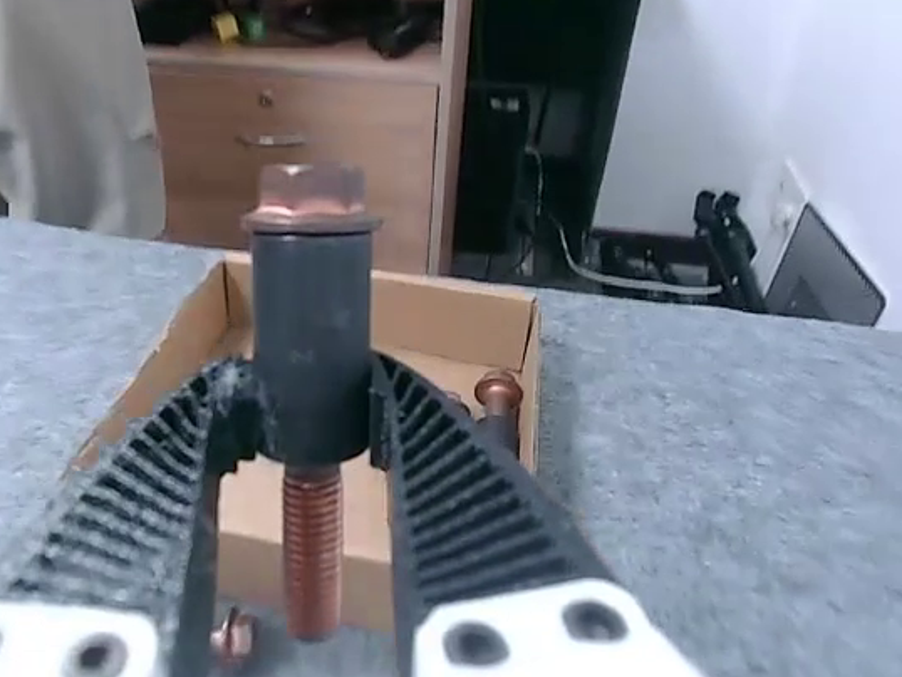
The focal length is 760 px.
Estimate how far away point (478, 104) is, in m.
1.467
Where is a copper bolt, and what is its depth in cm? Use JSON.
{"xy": [312, 543], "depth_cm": 12.8}
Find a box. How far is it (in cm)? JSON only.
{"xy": [451, 329], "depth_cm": 36.0}
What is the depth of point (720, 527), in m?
0.285
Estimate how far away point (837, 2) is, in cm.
122.4
